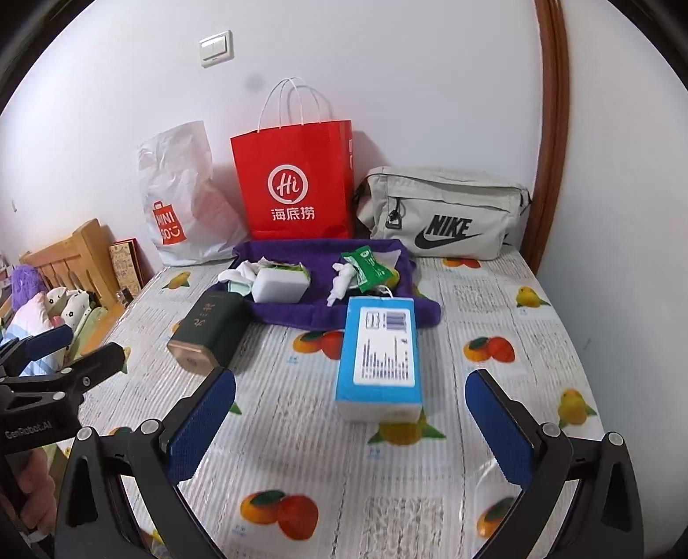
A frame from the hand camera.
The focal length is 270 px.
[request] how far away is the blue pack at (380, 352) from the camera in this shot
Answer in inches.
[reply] Approximately 11.4 in.
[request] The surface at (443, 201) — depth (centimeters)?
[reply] Approximately 48.7 cm.
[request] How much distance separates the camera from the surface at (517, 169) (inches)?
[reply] Approximately 21.2 in.
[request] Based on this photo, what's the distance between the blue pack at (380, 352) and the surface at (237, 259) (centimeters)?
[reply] Approximately 37.0 cm.
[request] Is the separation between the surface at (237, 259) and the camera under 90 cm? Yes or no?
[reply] Yes.
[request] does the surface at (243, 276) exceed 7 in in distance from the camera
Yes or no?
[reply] Yes.
